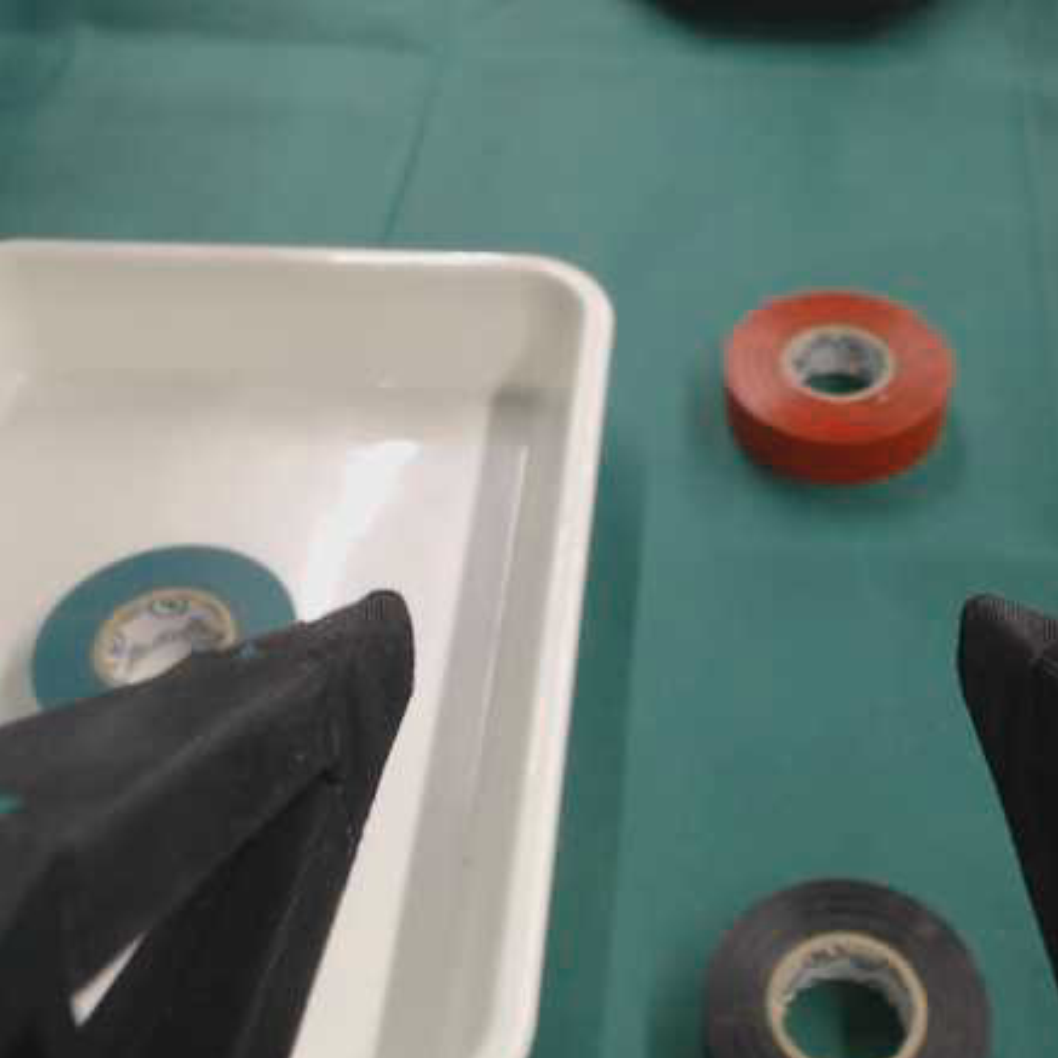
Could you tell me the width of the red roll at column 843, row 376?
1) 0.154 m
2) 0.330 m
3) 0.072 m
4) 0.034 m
3
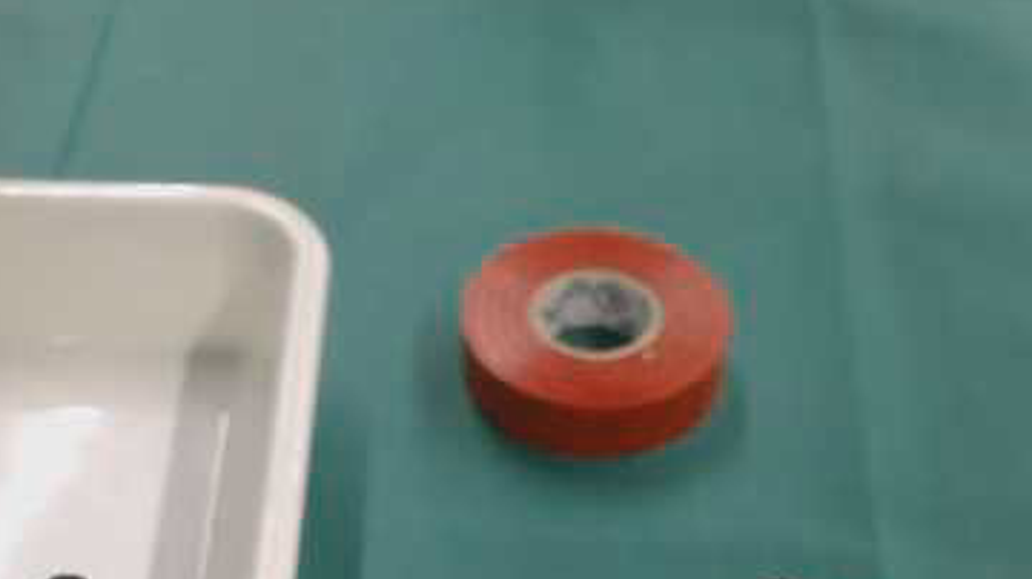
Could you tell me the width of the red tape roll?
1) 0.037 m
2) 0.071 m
2
